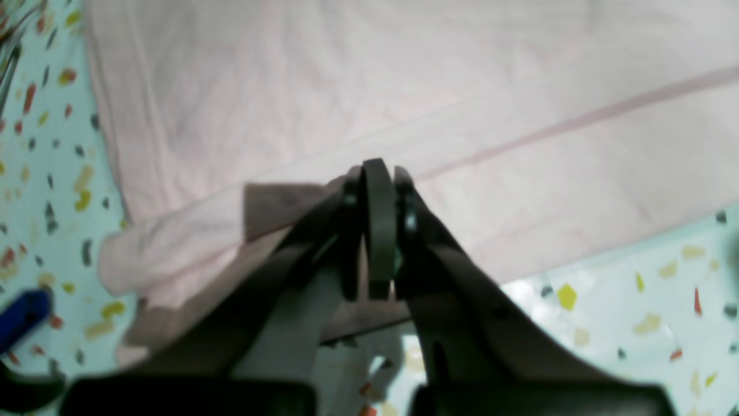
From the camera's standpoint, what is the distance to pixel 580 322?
0.479ft

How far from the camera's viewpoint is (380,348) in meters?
0.151

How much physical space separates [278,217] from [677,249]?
0.191m

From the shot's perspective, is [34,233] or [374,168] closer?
[374,168]

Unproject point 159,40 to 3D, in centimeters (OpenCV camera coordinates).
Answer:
(-13.1, -10.4, 18.8)

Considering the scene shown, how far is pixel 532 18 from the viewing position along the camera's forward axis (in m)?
0.169

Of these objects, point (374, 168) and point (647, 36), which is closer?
point (374, 168)

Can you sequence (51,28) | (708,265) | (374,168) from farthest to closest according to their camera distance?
(51,28), (708,265), (374,168)

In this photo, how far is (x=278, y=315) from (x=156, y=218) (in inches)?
5.53

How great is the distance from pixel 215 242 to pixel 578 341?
0.600ft

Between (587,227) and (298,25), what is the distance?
7.39 inches

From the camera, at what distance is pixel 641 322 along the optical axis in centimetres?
14.2

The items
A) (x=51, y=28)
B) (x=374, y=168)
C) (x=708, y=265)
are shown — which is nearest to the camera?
(x=374, y=168)

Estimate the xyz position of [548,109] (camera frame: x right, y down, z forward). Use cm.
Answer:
(8.9, -5.2, 16.1)

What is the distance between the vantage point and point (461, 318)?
0.210 feet

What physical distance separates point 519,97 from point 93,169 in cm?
24.2

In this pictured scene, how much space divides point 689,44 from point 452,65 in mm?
118

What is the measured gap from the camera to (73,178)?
0.180 m

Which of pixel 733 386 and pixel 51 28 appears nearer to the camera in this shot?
pixel 733 386

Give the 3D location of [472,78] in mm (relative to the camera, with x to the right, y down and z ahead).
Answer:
(52, -71, 167)

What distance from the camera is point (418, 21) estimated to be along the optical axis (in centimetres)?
17.4

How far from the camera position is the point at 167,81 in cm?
18.3

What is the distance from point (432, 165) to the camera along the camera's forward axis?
161 mm
